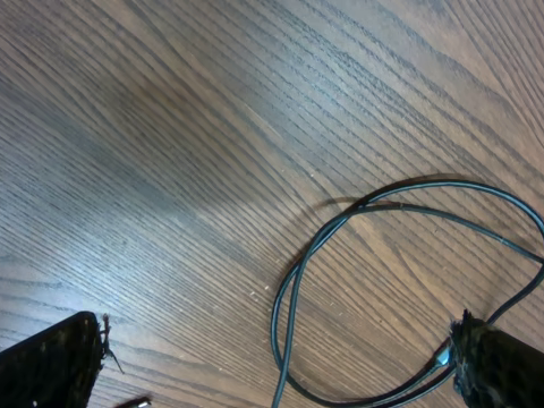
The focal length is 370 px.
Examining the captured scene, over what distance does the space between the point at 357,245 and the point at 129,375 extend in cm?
19.4

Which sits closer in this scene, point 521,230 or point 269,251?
point 269,251

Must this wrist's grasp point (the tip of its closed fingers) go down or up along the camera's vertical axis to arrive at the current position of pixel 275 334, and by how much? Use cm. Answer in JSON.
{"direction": "down", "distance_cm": 6.2}

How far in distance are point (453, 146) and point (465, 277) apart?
11.1 cm

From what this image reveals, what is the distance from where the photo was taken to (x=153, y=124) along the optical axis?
211 mm

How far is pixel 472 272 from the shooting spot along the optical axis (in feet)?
0.942

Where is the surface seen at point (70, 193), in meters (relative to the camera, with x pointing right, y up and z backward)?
(-0.118, 0.006, -0.219)

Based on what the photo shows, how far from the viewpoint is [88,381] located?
0.302 feet

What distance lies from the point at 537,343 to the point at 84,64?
424 mm

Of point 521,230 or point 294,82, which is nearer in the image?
point 294,82

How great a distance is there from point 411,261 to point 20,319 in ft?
0.899

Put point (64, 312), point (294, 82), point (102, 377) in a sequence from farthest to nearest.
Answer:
point (102, 377) > point (64, 312) > point (294, 82)

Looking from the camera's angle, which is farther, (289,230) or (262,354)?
(262,354)

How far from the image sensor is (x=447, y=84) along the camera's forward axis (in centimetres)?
22.7

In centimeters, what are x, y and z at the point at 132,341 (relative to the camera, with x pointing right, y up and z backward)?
(-10.0, -9.8, -26.4)

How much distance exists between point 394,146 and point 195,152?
0.127 metres

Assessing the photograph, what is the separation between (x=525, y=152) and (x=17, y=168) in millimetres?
326

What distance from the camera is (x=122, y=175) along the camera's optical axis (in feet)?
0.720

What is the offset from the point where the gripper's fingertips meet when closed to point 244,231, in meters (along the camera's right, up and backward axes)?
(-0.020, 0.016, -0.150)

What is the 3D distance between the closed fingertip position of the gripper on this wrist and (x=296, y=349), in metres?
0.211

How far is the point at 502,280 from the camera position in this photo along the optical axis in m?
0.295

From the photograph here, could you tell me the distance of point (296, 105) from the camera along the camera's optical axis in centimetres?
21.9

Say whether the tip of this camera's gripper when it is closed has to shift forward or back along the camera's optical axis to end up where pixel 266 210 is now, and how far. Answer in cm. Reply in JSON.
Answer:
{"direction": "forward", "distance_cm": 14.6}

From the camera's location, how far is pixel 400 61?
0.715 ft

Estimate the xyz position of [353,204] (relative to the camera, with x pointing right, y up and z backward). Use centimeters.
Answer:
(5.5, 0.0, -24.9)

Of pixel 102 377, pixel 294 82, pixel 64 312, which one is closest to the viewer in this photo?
pixel 294 82

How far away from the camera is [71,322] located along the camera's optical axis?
0.283ft
